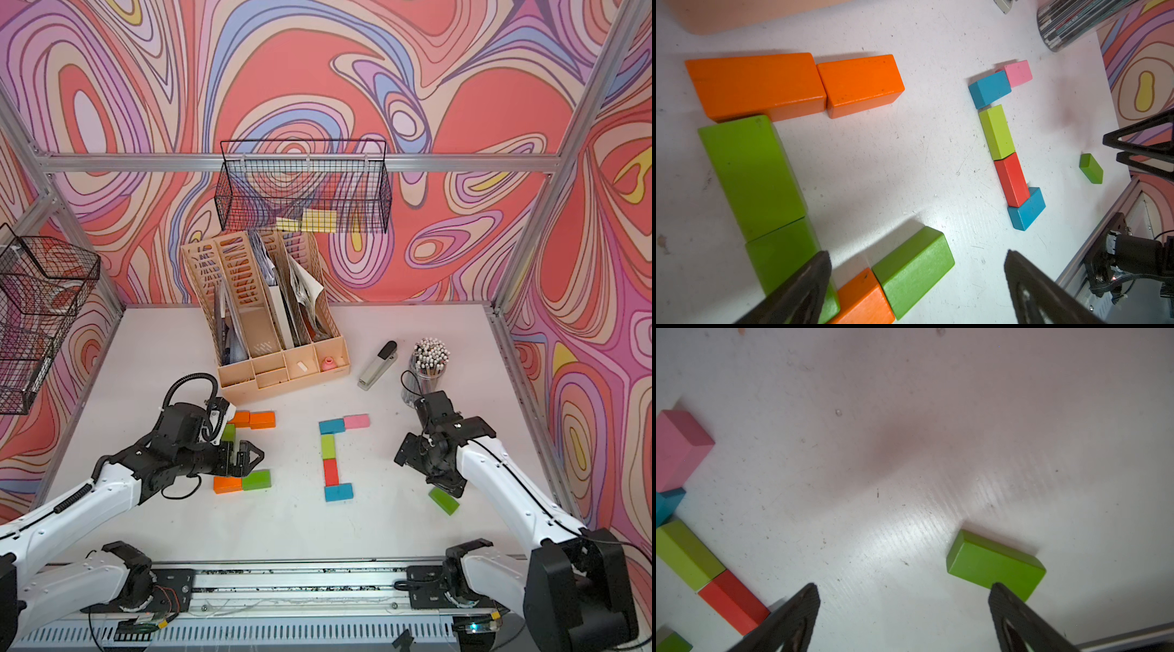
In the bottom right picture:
> gripper pushed 0.02 metres where it points... still short of the loose green block at x=992, y=566?
A: Yes
B: No
A
> Is the loose green block at x=992, y=566 on the gripper's line, within 0.03 metres?
A: Yes
B: No
B
